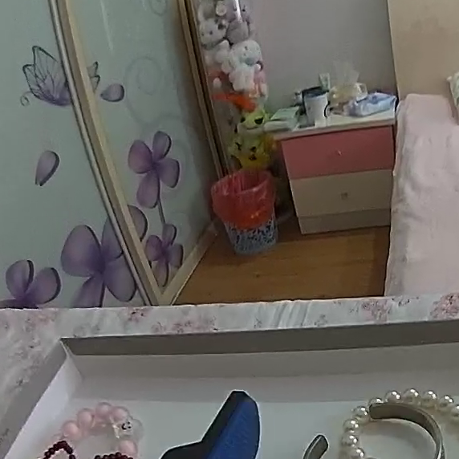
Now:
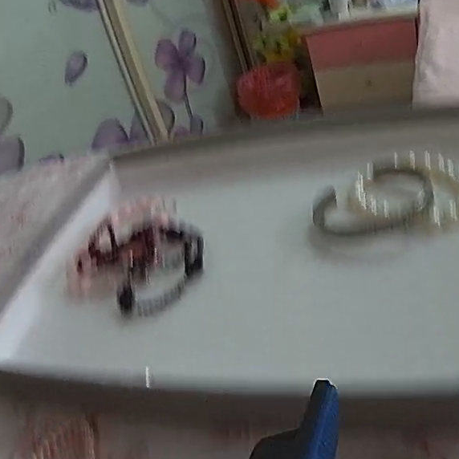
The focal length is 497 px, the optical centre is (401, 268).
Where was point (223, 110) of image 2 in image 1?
[197, 216]
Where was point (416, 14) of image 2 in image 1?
[393, 121]
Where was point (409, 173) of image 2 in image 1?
[413, 417]
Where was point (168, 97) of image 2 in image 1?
[140, 203]
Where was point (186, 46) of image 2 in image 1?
[160, 148]
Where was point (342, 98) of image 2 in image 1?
[317, 210]
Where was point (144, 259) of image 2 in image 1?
out of view
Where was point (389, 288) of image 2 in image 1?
out of view
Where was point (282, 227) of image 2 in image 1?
out of view
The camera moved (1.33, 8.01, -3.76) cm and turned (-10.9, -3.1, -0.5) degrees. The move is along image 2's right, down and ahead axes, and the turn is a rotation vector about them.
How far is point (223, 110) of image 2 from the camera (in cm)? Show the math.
In image 1: (197, 216)
Lens distortion: too large to triangulate
Depth ≈ 197.9 cm
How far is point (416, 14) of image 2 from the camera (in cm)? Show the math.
In image 1: (393, 121)
Lens distortion: too large to triangulate
Depth ≈ 166.5 cm
